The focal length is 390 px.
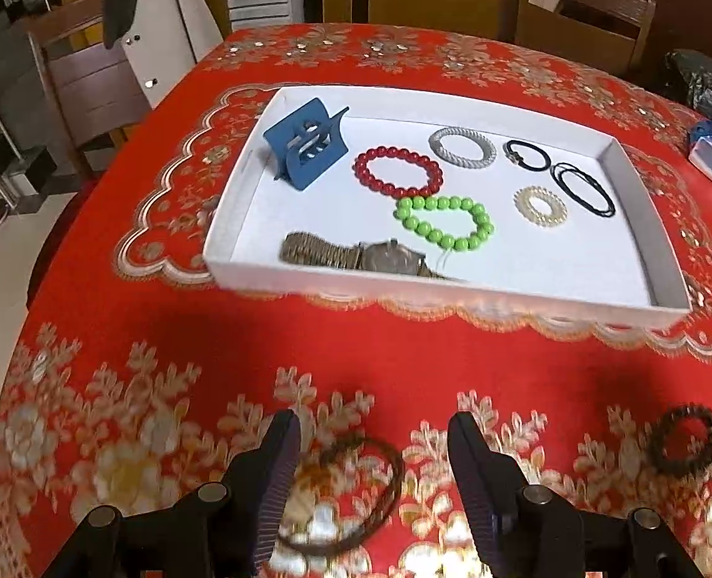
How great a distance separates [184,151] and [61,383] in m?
0.23

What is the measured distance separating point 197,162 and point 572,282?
0.33 metres

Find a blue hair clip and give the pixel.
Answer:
(307, 146)

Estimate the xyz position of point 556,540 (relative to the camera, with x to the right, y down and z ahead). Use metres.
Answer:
(0.039, 0.048, 0.055)

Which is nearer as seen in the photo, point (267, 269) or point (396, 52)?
point (267, 269)

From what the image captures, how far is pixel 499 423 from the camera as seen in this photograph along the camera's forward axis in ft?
0.65

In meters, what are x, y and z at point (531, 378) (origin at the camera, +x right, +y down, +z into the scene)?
(0.107, 0.053, 0.212)

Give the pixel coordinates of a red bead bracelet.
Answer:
(398, 171)

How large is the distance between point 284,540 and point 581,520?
15.7cm

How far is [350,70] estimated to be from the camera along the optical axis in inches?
16.30

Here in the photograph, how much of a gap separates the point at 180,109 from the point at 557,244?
41.0 centimetres

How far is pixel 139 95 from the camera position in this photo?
0.72 metres

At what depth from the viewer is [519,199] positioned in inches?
11.38

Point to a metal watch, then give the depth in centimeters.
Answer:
(362, 255), 24.6 centimeters

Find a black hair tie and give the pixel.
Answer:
[527,152]

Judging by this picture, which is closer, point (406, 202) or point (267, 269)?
point (267, 269)

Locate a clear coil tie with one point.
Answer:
[540, 207]

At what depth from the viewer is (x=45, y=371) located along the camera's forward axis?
211 millimetres

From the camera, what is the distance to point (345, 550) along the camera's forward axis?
16.2cm

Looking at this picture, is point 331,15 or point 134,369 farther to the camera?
point 331,15

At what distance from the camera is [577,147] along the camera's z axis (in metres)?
0.33

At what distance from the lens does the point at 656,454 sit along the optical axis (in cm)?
18.0

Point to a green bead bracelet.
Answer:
(444,224)
